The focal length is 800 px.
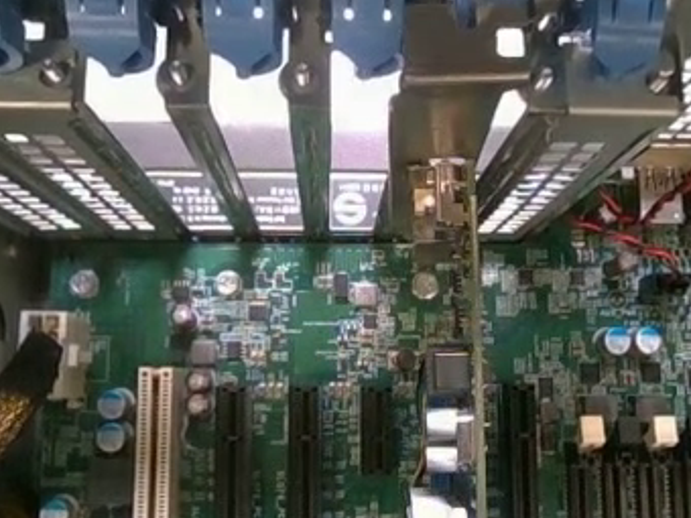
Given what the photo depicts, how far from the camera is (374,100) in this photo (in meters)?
0.138

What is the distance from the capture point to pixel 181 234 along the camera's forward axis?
23.4 cm

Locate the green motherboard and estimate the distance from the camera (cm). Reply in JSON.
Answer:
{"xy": [342, 307], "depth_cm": 23.9}

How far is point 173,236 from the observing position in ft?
0.776

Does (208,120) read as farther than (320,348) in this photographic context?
No

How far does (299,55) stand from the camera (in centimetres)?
13.2

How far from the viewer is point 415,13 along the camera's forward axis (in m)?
0.131

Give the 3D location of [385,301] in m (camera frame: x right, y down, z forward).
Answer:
(0.012, 0.013, 0.240)

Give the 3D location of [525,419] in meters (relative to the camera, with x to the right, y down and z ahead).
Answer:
(0.052, 0.047, 0.230)

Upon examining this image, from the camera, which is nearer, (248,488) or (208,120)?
(208,120)

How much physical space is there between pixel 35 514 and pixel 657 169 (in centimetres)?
20.1

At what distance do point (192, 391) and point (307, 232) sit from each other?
2.22 inches

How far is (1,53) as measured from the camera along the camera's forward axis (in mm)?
128

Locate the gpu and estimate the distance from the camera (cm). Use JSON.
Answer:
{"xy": [442, 460], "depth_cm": 16.6}

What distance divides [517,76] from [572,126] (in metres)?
0.015

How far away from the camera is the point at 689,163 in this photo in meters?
0.226

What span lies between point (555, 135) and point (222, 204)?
91mm

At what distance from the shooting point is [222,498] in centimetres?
22.7
